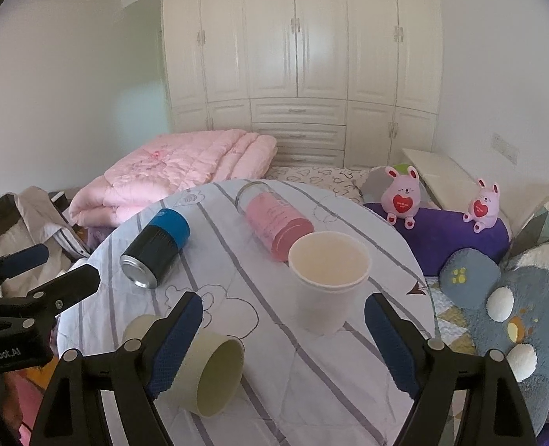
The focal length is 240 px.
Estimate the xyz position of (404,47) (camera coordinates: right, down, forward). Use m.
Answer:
(0.961, -1.347, 1.274)

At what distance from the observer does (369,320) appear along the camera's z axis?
0.326 ft

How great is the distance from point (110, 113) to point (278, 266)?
9.452 feet

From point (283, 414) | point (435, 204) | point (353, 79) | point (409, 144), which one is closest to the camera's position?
point (283, 414)

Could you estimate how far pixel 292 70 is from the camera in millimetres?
1619

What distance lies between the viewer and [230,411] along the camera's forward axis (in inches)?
6.56

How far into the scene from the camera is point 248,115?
1897 mm

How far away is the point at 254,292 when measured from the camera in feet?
0.938

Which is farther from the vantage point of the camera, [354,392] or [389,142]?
[389,142]

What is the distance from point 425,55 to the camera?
1248 millimetres

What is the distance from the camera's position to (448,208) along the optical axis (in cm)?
83.5

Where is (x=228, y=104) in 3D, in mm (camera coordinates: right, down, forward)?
(-397, -1013, 1871)

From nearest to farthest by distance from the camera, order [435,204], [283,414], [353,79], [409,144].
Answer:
[283,414]
[435,204]
[353,79]
[409,144]

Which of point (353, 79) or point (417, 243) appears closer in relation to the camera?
point (417, 243)

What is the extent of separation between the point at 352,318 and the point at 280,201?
0.596 feet

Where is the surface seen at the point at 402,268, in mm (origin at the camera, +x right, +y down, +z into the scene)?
(178, 63, 298)

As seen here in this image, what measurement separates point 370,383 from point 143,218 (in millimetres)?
464

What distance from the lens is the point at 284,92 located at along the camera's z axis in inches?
68.36

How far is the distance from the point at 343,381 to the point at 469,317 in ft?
1.928

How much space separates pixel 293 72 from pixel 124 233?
1767 millimetres

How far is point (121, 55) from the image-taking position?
75.48 inches

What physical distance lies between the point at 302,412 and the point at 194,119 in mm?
2278

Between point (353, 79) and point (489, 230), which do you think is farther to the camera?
point (353, 79)
